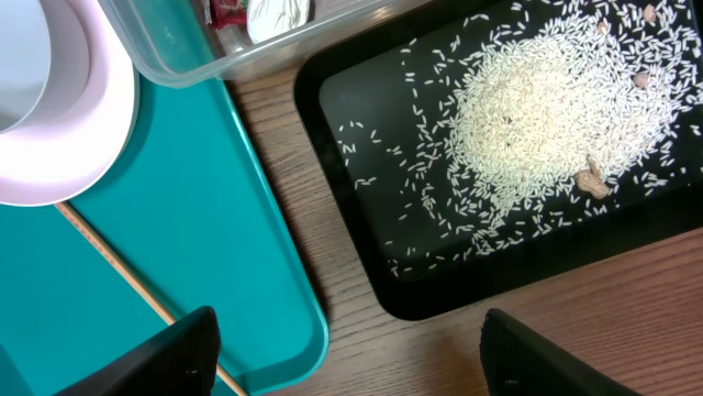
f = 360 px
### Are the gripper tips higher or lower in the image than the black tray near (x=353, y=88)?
The gripper tips are lower in the image.

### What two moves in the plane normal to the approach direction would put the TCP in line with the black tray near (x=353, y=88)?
2 mm to the right and 36 mm up, then it's aligned.

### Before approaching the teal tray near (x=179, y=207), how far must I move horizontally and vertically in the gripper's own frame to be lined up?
In the end effector's frame, pointing the fingers straight at the teal tray near (x=179, y=207) calls for a shift of 132 mm to the left and 51 mm down.

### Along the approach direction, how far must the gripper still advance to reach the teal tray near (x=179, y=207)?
Estimated 174 mm.

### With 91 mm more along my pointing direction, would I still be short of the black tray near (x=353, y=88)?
Yes.

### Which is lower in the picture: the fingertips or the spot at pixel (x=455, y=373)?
In the picture, the spot at pixel (x=455, y=373) appears lower than the fingertips.

